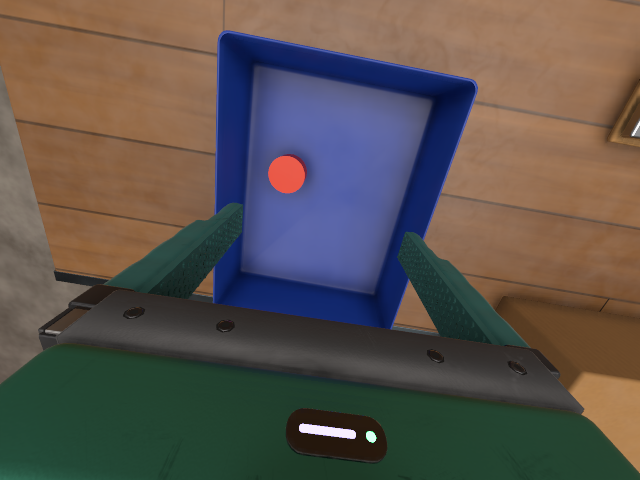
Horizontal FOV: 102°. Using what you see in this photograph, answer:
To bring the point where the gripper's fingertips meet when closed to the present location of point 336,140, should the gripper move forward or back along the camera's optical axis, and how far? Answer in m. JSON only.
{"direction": "forward", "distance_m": 0.201}

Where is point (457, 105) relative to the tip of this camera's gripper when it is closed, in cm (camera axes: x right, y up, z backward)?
(16.3, 15.5, -10.3)

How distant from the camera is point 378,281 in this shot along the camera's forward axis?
19.78 inches

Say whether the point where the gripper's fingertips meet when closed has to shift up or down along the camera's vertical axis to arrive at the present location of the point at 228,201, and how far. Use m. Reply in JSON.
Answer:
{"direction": "up", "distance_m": 0.050}

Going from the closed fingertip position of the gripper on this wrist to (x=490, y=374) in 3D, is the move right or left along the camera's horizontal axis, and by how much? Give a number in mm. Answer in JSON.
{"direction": "right", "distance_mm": 43}

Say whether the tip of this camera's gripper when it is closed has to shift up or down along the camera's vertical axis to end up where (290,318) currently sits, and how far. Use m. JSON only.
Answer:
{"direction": "down", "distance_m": 0.030}

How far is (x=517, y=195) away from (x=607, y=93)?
6.73 inches

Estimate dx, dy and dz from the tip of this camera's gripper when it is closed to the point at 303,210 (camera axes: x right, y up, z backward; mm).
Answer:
(-31, 45, -247)

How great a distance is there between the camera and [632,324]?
1.585ft

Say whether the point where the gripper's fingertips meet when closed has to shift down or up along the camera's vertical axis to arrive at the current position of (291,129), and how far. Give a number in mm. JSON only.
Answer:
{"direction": "up", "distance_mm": 167}

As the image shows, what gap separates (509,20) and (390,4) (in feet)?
0.527

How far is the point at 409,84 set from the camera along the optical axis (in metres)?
0.335

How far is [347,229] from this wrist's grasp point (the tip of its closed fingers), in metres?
0.262

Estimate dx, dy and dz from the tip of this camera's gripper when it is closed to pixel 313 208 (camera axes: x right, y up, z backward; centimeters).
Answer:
(-1.4, 4.9, -24.5)

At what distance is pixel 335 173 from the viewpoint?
42.9cm

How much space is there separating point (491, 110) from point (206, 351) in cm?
48.5

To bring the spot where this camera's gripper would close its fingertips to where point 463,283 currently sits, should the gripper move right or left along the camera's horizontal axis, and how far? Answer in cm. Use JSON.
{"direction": "right", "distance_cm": 7.5}

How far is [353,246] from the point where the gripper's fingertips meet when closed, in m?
0.277

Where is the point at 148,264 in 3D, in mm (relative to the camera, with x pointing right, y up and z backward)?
(-71, -10, -107)

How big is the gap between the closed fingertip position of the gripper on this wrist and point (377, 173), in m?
0.258
